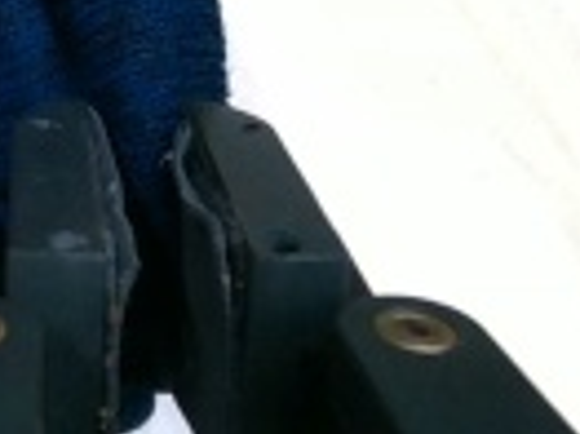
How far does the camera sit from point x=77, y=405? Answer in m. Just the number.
0.076
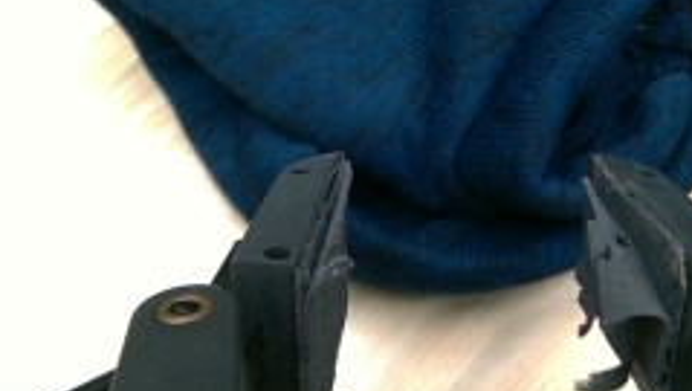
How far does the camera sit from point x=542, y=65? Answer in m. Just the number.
0.141
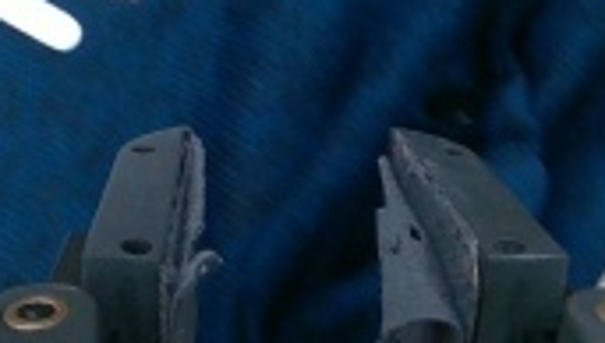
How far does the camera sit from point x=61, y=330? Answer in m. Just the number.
0.066
